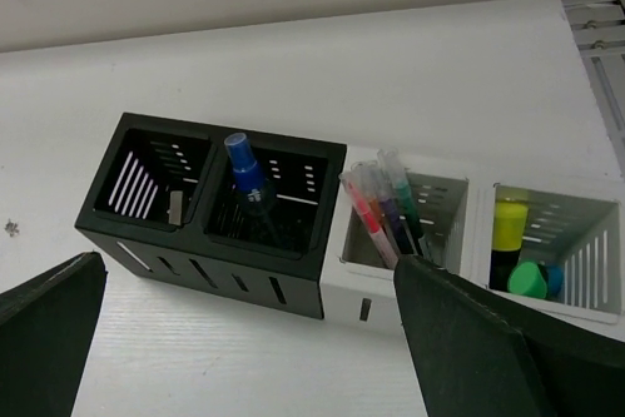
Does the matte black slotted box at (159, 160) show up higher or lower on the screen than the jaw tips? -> higher
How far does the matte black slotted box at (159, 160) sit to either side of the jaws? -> left by 7.9 centimeters
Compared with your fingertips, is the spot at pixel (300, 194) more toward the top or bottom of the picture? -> top
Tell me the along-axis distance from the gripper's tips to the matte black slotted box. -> ~23.2 centimeters
